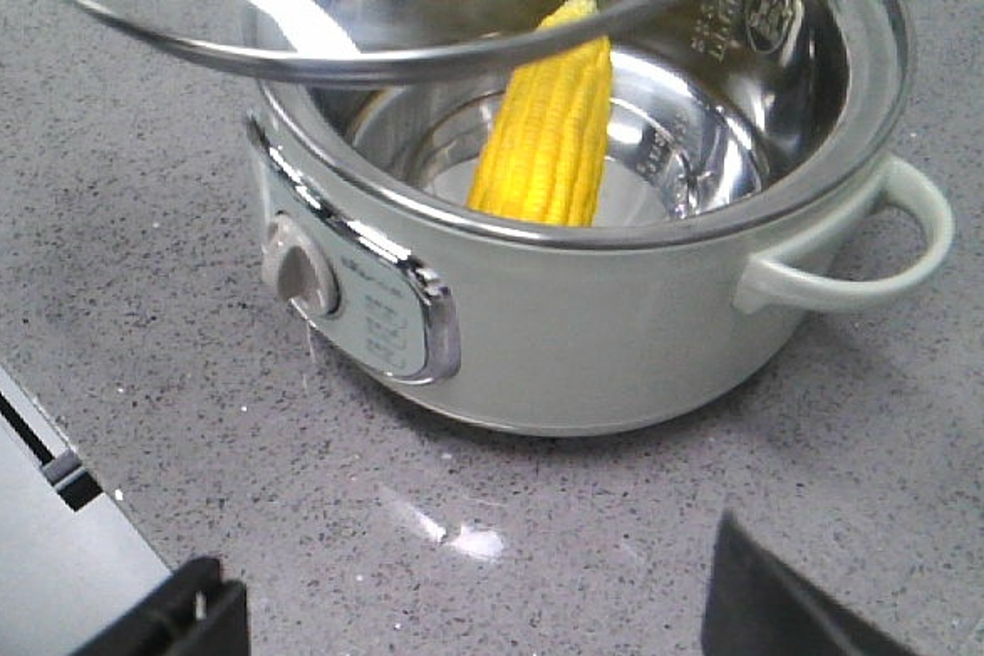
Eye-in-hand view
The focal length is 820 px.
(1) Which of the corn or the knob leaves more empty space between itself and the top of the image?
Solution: The knob
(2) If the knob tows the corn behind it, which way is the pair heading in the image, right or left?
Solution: Left
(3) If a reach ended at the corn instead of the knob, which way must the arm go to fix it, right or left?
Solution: Left
